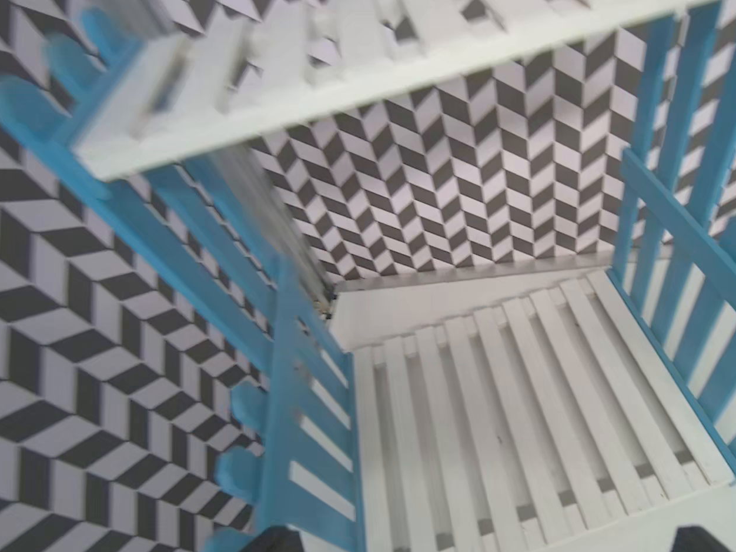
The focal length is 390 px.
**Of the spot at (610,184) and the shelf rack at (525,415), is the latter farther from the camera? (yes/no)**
No.

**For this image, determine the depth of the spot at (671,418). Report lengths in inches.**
I'd estimate 11 in.

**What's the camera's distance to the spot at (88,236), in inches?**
Around 12 in.

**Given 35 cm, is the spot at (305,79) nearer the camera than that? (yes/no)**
Yes.

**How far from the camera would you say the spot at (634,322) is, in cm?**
The spot at (634,322) sits about 34 cm away.

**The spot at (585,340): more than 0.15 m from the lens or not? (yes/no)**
Yes.

